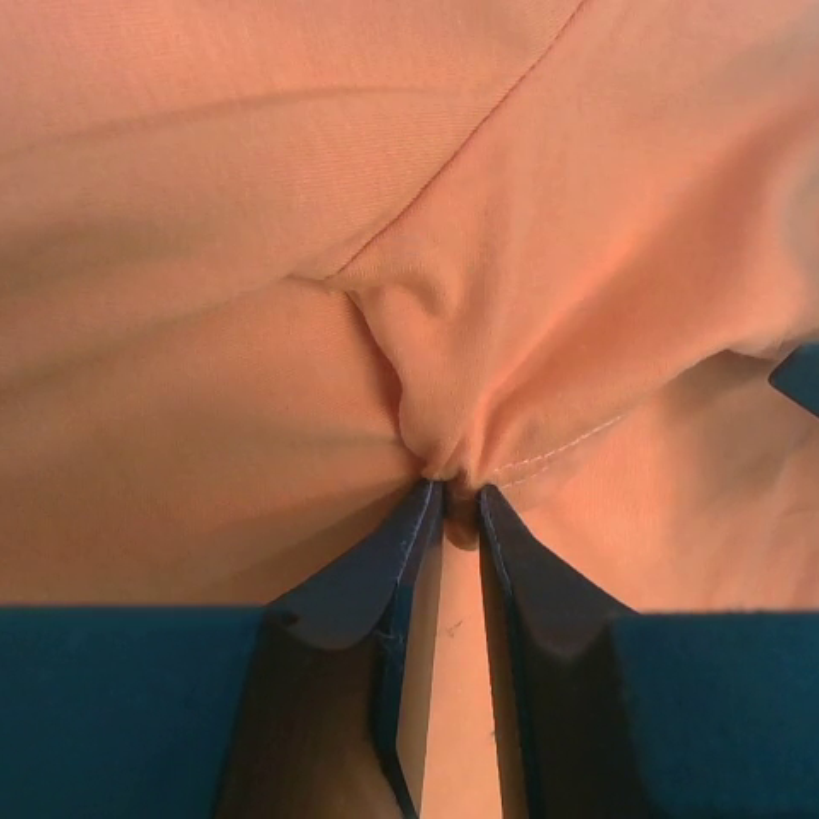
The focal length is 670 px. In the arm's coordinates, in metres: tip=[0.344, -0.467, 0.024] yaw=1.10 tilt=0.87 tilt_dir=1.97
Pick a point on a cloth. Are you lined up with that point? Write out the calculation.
Cloth: at (275, 263)
Spot straight below the gripper: (454, 496)
Gap right in the picture ≈ -0.042 m
Gap up in the picture ≈ 0.051 m
Picture right, in the arm's axes = (cos(yaw), sin(yaw)) = (cos(1.10), sin(1.10)) = (0.454, 0.891)
Picture up, in the arm's axes = (-sin(yaw), cos(yaw)) = (-0.891, 0.454)
Move = gap right × picture right + gap up × picture up = -0.042 × (0.454, 0.891) + 0.051 × (-0.891, 0.454) = (-0.065, -0.014) m
New position = tip + move = (0.344, -0.467) + (-0.065, -0.014) = (0.279, -0.481) m
Distance to move = √((-0.065)² + (-0.014)²) = 0.066 m
Lined up (within 0.02 m)? 0.066 ≥ 0.02, so no
